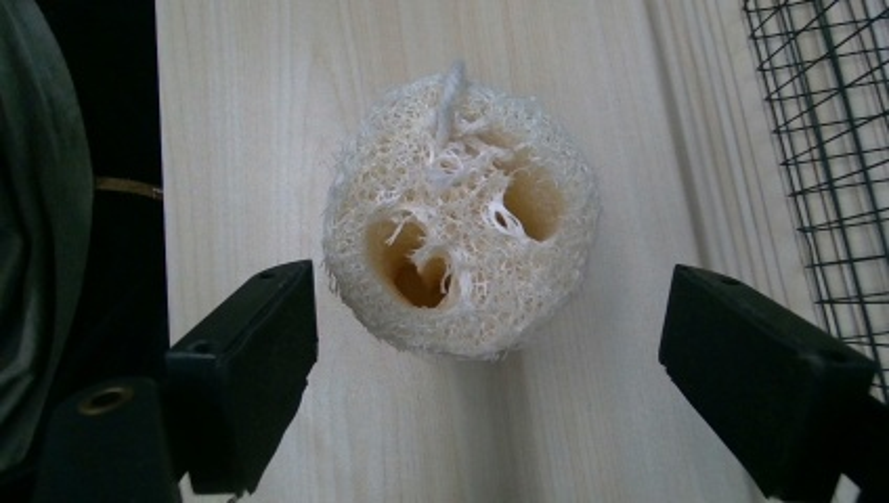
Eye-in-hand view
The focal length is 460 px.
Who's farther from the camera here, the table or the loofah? the table
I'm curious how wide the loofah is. about 0.056 m
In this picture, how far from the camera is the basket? about 0.176 m
